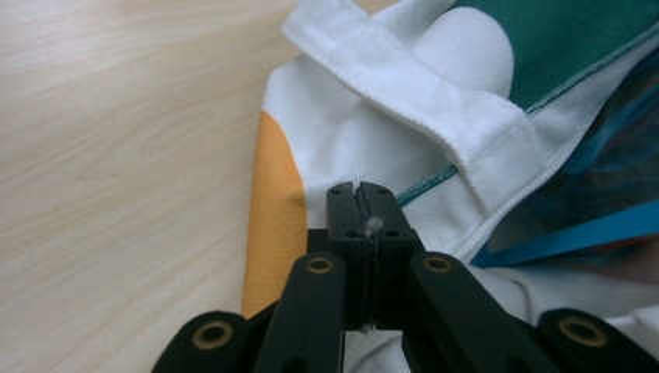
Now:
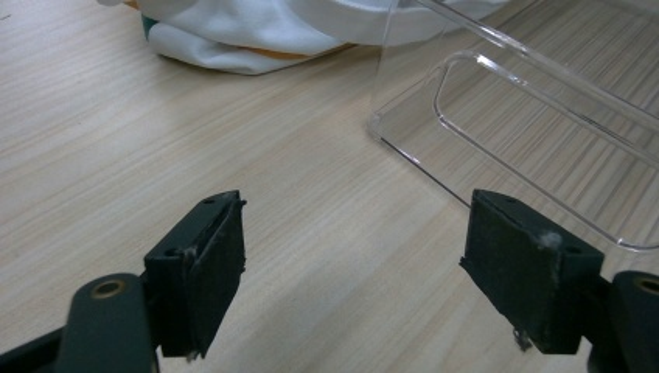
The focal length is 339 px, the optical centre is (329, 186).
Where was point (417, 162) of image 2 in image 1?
out of view
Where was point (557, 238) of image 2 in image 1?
on the gripper
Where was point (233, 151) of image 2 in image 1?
out of view
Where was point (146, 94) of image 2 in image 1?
out of view
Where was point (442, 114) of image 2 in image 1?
out of view
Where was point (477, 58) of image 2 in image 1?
out of view
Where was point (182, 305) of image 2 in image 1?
on the gripper
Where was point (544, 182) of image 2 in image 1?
out of view
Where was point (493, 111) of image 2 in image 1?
out of view
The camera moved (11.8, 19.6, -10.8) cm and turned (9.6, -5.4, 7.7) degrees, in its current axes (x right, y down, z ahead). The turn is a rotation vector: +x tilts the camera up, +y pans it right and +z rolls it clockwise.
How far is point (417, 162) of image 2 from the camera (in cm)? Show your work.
Same point in image 1: out of view, so can't triangulate
Depth ≈ 17.4 cm
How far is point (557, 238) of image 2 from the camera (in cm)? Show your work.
Same point in image 1: it moves with the camera, so can't triangulate
Depth ≈ 6.8 cm
